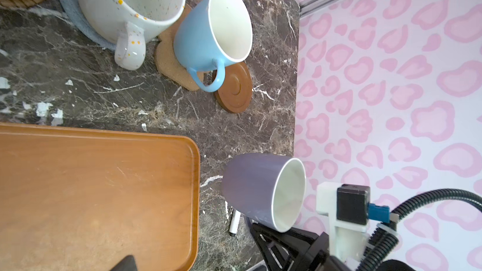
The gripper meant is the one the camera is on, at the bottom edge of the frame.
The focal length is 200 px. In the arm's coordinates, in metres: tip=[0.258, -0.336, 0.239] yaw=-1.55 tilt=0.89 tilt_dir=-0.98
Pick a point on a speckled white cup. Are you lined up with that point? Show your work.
Speckled white cup: at (129, 10)
Where the gripper would land if lowered straight down: (97, 193)
Error right in the picture ≈ 0.005 m
Error up in the picture ≈ 0.172 m
Picture right, in the arm's axes = (cos(yaw), sin(yaw)) = (cos(-1.55), sin(-1.55)) = (0.021, -1.000)
Picture up, in the arm's axes = (-sin(yaw), cos(yaw)) = (1.000, 0.021)
Move = error right * picture right + error up * picture up = 0.005 * (0.021, -1.000) + 0.172 * (1.000, 0.021) = (0.172, -0.001) m
Target = tip + move = (0.258, -0.336) + (0.172, -0.001) = (0.430, -0.337) m
Distance to move = sqrt(0.172^2 + (-0.001)^2) = 0.172 m
Lined up (within 0.02 m)? 0.172 >= 0.02, so no
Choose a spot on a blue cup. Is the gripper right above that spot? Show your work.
Blue cup: at (213, 40)
Where the gripper would land if lowered straight down: (97, 193)
Error right in the picture ≈ 0.098 m
Error up in the picture ≈ 0.177 m
Picture right, in the arm's axes = (cos(yaw), sin(yaw)) = (cos(-1.55), sin(-1.55)) = (0.021, -1.000)
Picture up, in the arm's axes = (-sin(yaw), cos(yaw)) = (1.000, 0.021)
Move = error right * picture right + error up * picture up = 0.098 * (0.021, -1.000) + 0.177 * (1.000, 0.021) = (0.179, -0.094) m
Target = tip + move = (0.258, -0.336) + (0.179, -0.094) = (0.437, -0.430) m
Distance to move = sqrt(0.179^2 + (-0.094)^2) = 0.202 m
Lined up (within 0.02 m)? 0.202 >= 0.02, so no
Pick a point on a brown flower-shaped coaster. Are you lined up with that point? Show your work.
Brown flower-shaped coaster: at (234, 93)
Where the gripper would land if lowered straight down: (97, 193)
Error right in the picture ≈ 0.245 m
Error up in the picture ≈ 0.162 m
Picture right, in the arm's axes = (cos(yaw), sin(yaw)) = (cos(-1.55), sin(-1.55)) = (0.021, -1.000)
Picture up, in the arm's axes = (-sin(yaw), cos(yaw)) = (1.000, 0.021)
Move = error right * picture right + error up * picture up = 0.245 * (0.021, -1.000) + 0.162 * (1.000, 0.021) = (0.167, -0.242) m
Target = tip + move = (0.258, -0.336) + (0.167, -0.242) = (0.425, -0.578) m
Distance to move = sqrt(0.167^2 + (-0.242)^2) = 0.294 m
Lined up (within 0.02 m)? 0.294 >= 0.02, so no
